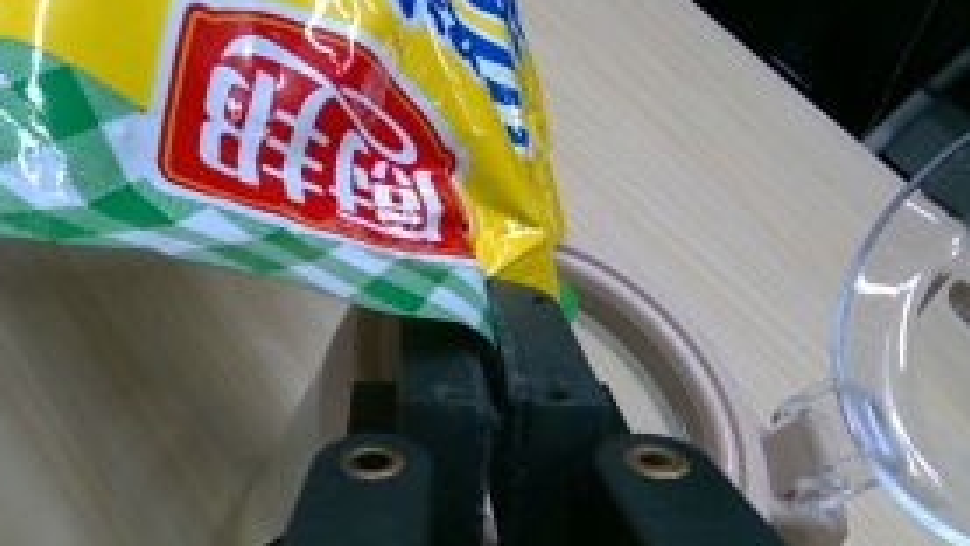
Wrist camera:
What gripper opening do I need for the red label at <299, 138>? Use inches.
I'd put it at 0.8 inches.
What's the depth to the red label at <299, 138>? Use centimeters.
Looks like 8.2 centimeters.
